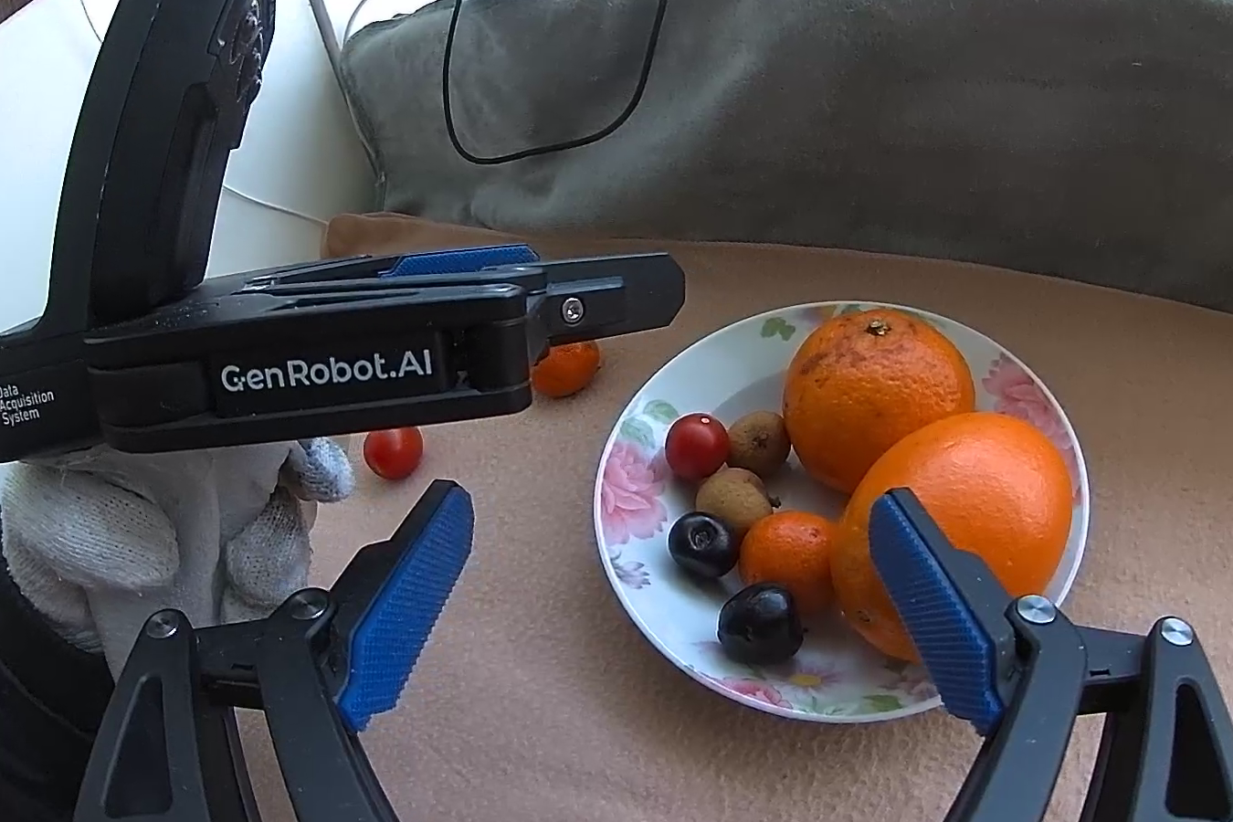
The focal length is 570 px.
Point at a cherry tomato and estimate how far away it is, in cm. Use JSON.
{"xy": [698, 446], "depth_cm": 20.1}
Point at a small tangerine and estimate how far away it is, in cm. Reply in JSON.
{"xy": [787, 553], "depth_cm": 15.6}
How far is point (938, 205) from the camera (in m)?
0.258
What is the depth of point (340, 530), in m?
0.238
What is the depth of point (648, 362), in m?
0.290
